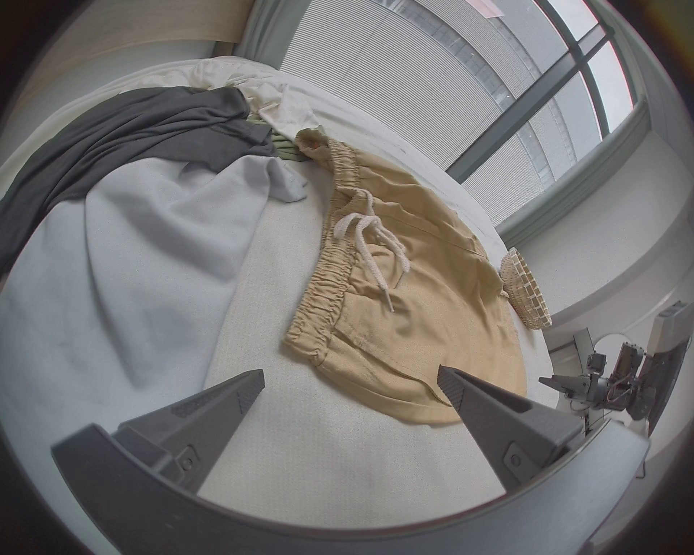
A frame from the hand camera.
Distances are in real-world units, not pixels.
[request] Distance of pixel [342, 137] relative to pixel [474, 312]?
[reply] 42.9 cm
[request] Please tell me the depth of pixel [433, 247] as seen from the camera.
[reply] 24.9 cm
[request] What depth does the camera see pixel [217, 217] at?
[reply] 11.4 cm
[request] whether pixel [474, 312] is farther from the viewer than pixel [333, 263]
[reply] yep
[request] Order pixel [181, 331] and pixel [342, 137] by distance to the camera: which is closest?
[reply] pixel [181, 331]
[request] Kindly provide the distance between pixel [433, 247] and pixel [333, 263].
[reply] 16.4 cm
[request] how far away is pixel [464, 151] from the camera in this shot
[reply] 106.3 cm
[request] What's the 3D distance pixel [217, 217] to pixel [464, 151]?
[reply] 161.0 cm
